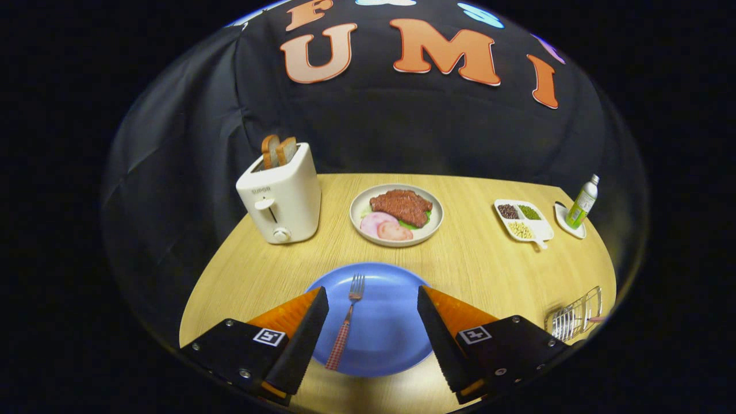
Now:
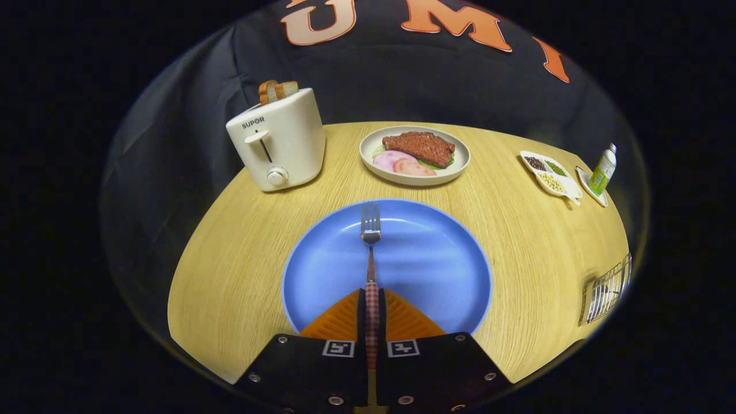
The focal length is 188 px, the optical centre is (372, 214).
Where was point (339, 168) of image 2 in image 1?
[333, 226]
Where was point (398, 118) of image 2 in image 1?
[387, 169]
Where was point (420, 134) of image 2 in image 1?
[402, 195]
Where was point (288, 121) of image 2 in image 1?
[290, 190]
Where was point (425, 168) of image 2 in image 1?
[403, 229]
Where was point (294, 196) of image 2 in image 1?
[295, 250]
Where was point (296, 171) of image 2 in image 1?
[298, 230]
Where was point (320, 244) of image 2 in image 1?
hidden
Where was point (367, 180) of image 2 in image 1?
[355, 240]
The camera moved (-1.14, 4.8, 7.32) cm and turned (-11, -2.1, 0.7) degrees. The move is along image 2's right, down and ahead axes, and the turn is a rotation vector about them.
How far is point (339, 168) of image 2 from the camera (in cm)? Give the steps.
In image 1: (333, 226)
Lens distortion: too large to triangulate
Depth by eye ≈ 33.6 cm
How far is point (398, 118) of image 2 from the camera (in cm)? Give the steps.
In image 1: (387, 169)
Lens distortion: too large to triangulate
Depth by eye ≈ 54.7 cm
